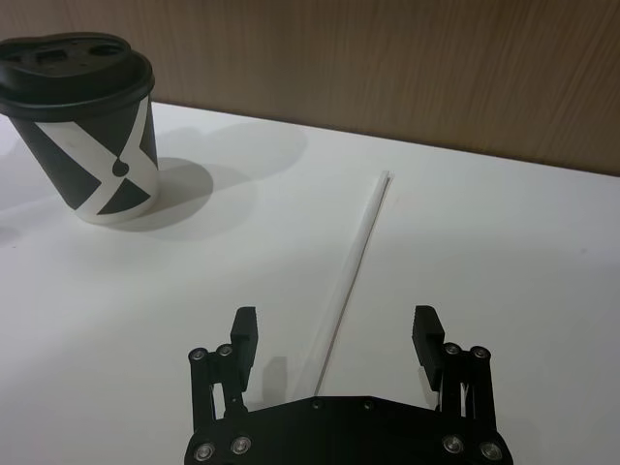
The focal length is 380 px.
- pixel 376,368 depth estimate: 208 millimetres.
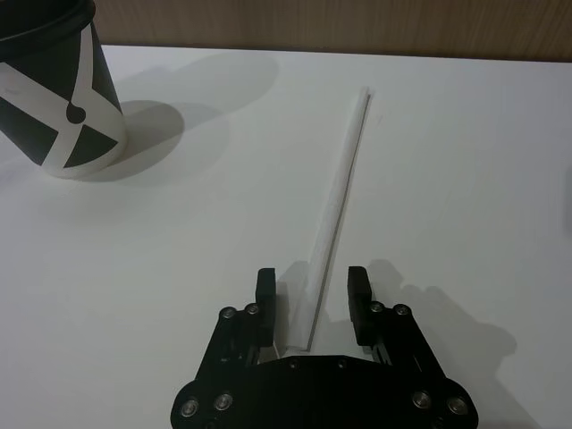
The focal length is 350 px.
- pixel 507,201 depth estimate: 212 millimetres.
